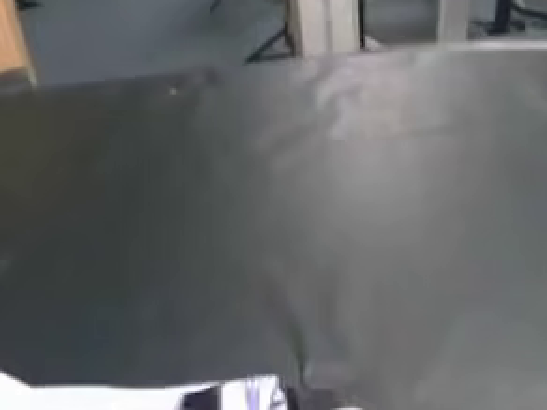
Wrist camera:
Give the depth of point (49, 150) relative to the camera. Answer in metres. Around 0.45 metres
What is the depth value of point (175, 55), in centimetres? Around 278 centimetres
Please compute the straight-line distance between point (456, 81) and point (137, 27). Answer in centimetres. Around 292 centimetres
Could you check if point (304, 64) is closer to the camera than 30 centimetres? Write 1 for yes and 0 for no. 0
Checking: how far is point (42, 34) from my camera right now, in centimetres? Around 324 centimetres
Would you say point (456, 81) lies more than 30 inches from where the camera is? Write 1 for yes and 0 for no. 0
